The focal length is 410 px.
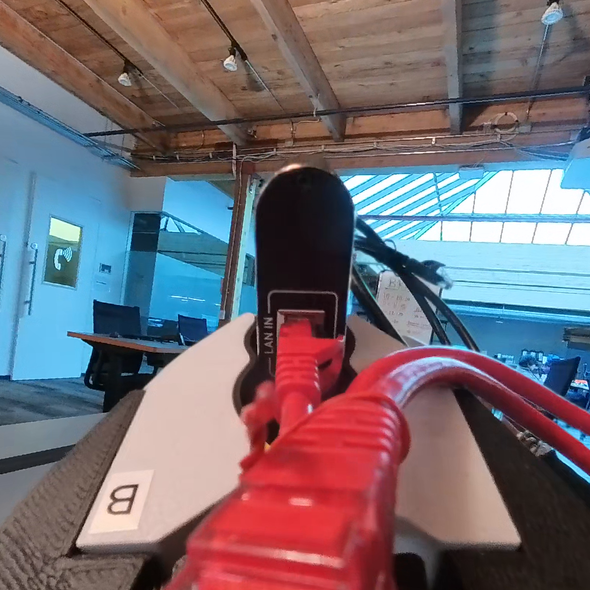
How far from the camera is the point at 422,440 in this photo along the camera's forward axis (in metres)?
0.076

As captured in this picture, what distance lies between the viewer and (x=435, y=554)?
5.7cm

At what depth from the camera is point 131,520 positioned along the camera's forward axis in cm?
6.2

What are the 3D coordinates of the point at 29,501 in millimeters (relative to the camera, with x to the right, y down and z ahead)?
(-45, 36, 66)

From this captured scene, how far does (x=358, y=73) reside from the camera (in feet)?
13.544

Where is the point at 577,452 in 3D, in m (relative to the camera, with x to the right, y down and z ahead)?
(0.068, 0.038, 0.092)

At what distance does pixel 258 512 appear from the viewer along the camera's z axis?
0.154ft

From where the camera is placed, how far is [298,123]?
510.0cm

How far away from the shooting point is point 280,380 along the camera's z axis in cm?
8.4

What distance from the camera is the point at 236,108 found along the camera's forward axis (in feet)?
16.575

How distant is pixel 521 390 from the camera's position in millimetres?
96

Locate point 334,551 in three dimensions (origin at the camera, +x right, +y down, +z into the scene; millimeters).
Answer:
(4, 29, 42)
